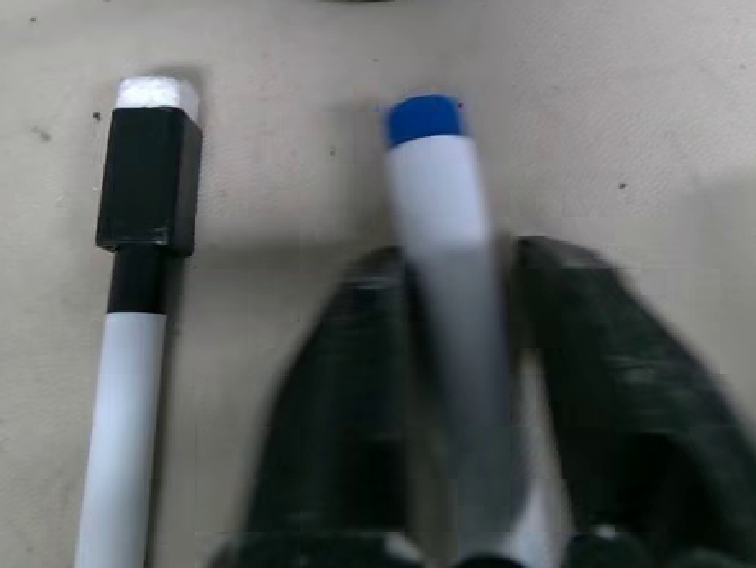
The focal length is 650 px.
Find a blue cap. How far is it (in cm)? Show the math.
Position in the image: (428, 115)
Endpoints: (387, 125), (460, 111)
Apparent size = sqrt((460 - 387)**2 + (125 - 111)**2) = 74 px
Real size ~ 1.3 cm
Distance = focal length * real size / apparent size = 650 * 1.3 / 74 = 11.4 cm
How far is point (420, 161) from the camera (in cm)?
10.4
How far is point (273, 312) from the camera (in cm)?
11.1
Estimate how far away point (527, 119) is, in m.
0.12
